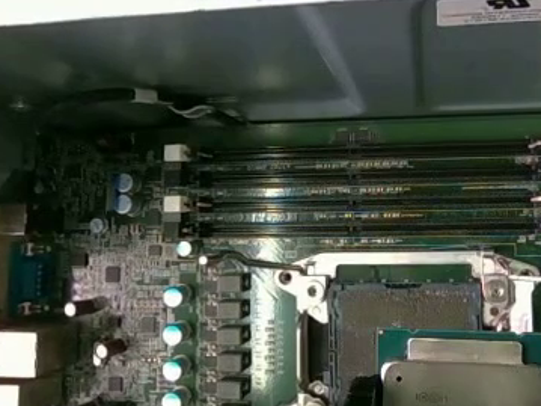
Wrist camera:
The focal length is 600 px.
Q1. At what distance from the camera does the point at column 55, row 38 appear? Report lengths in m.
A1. approximately 0.153 meters

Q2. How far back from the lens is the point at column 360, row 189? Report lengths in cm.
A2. approximately 23.6 centimeters

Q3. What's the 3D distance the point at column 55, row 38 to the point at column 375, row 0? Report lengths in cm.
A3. approximately 9.3 centimeters

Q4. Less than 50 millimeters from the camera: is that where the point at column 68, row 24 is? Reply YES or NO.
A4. NO

